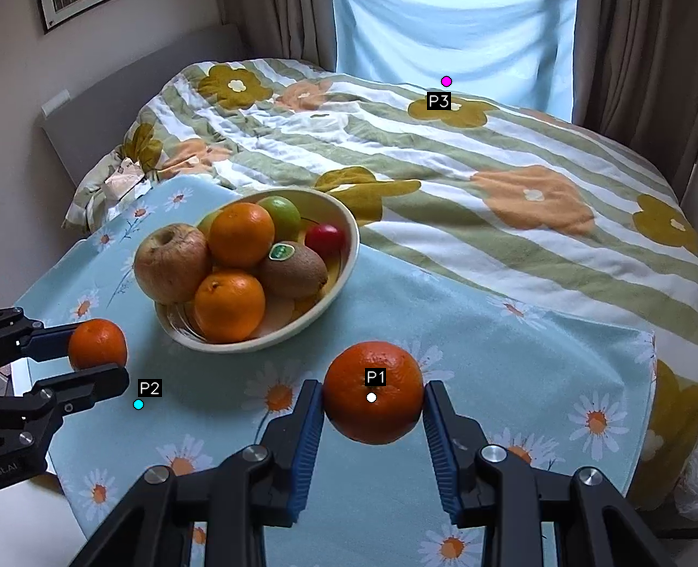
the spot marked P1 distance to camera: 4.0 inches
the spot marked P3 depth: 48.6 inches
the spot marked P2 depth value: 9.5 inches
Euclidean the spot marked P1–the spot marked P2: 9.9 inches
